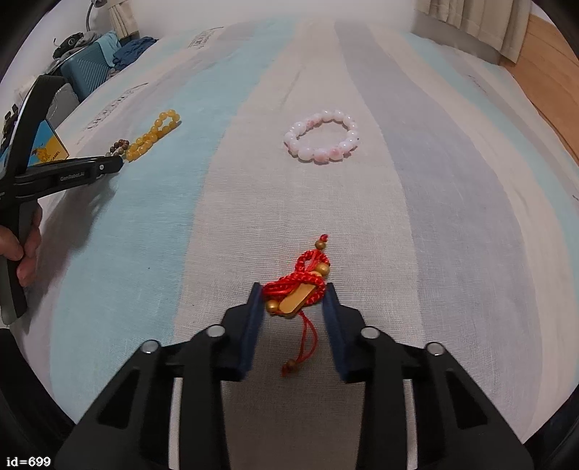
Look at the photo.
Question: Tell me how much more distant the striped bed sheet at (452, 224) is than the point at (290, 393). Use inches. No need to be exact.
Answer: 2 inches

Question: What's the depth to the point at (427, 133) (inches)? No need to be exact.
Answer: 8 inches

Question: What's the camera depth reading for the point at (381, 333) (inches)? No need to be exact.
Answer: 3 inches

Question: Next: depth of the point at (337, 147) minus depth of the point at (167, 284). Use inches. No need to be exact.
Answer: 2 inches

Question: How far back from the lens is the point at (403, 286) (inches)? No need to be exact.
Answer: 5 inches

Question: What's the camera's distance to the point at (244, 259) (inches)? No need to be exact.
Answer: 5 inches

